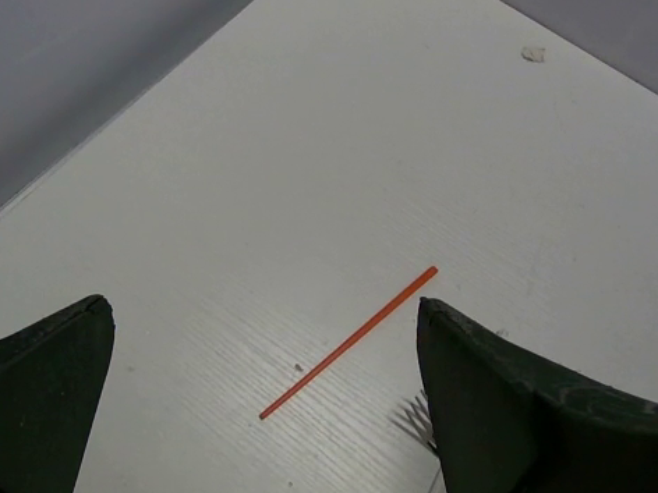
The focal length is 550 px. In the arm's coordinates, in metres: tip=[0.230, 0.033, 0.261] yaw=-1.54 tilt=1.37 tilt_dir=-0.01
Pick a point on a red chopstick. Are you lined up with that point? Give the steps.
Red chopstick: at (430, 273)
Spot straight below the gripper: (205, 440)
Error right in the picture: about 0.175 m
Error up in the picture: about 0.135 m
Picture right, in the arm's axes = (cos(yaw), sin(yaw)) = (cos(-1.54), sin(-1.54)) = (0.031, -1.000)
Picture up, in the arm's axes = (-sin(yaw), cos(yaw)) = (1.000, 0.031)
Move = error right * picture right + error up * picture up = 0.175 * (0.031, -1.000) + 0.135 * (1.000, 0.031) = (0.140, -0.171) m
New position = tip + move = (0.230, 0.033) + (0.140, -0.171) = (0.370, -0.138) m
Length of the move = sqrt(0.140^2 + (-0.171)^2) = 0.221 m
Lined up (within 0.02 m)? 0.221 >= 0.02, so no
